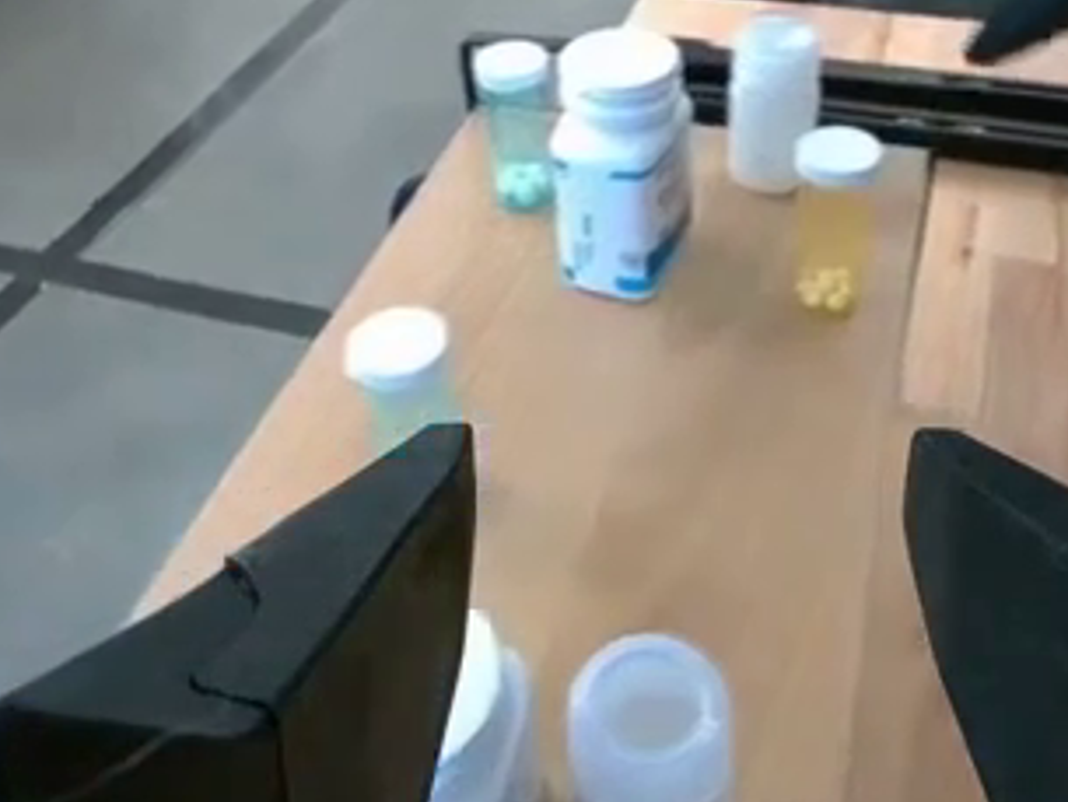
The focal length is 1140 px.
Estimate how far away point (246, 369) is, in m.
1.79
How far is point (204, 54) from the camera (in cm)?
260.5
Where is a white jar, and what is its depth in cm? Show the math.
Position in the image: (628, 113)
Edges: (621, 29), (621, 295)
Apparent size = 295 − 29 = 266 px
Physical size ≈ 9.1 cm
Distance = focal length × physical size ÷ apparent size = 1140 × 9.1 ÷ 266 = 39.0 cm
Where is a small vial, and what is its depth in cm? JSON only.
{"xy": [838, 155], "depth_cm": 35.7}
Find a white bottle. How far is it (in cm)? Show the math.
Position in the image: (779, 43)
Edges: (768, 190), (778, 15)
Apparent size = √((778 − 768)² + (190 − 15)²) = 175 px
Physical size ≈ 6.7 cm
Distance = focal length × physical size ÷ apparent size = 1140 × 6.7 ÷ 175 = 43.6 cm
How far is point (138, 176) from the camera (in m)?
2.23
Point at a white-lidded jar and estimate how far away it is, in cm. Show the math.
Position in the image: (653, 716)
Edges: (572, 770), (730, 770)
Apparent size = 730 − 572 = 158 px
Physical size ≈ 3.1 cm
Distance = focal length × physical size ÷ apparent size = 1140 × 3.1 ÷ 158 = 22.4 cm
